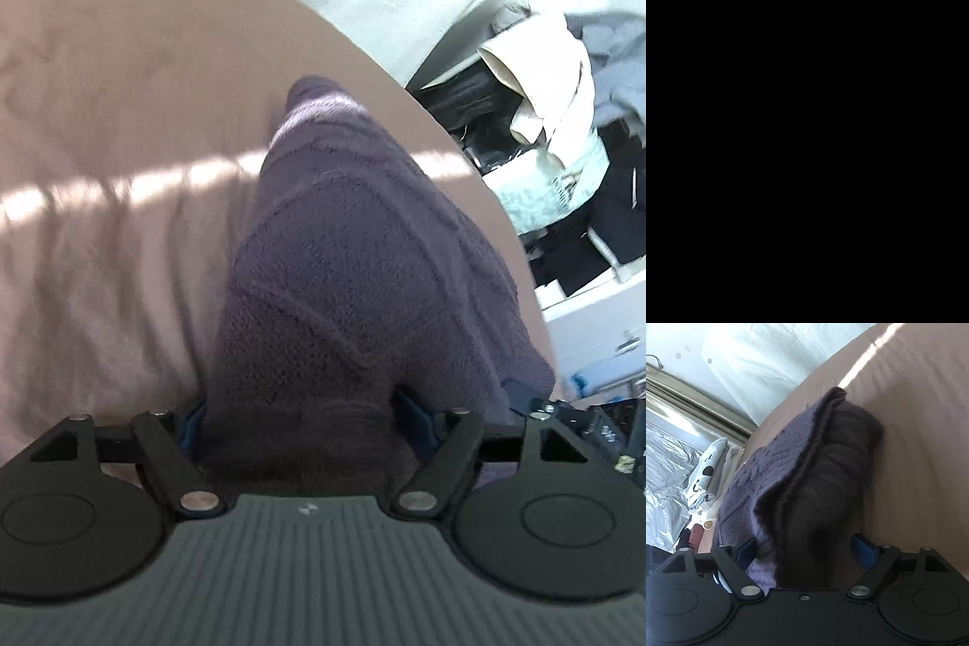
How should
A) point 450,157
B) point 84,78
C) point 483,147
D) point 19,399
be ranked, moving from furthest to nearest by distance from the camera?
point 483,147
point 450,157
point 84,78
point 19,399

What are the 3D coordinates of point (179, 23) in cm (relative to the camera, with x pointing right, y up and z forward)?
(-12.2, 26.0, 22.4)

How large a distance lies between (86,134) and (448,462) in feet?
0.68

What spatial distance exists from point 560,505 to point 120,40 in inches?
12.64

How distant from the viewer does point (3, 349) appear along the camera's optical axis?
9.7cm

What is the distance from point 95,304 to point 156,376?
0.130 feet

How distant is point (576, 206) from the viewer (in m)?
1.07

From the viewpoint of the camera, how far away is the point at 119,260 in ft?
0.47

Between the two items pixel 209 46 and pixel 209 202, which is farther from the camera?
pixel 209 46

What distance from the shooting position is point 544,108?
721 millimetres

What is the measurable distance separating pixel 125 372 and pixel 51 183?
0.306ft

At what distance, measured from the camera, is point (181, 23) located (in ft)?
0.74

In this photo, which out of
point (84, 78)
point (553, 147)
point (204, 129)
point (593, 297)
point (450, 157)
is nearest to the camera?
point (84, 78)

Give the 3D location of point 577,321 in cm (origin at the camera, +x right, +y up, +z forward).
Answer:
(203.9, -0.5, 247.0)

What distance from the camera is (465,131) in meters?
0.95

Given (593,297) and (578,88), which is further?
(593,297)

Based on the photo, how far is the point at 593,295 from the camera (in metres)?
2.36

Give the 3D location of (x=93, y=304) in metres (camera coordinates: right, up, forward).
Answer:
(-0.093, 0.007, 0.129)

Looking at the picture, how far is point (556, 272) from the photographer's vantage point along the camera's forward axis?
1.50 metres

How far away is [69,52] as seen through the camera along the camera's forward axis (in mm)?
141

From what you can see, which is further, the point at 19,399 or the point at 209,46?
the point at 209,46

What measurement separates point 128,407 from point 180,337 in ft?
0.13

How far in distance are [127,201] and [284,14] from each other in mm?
450
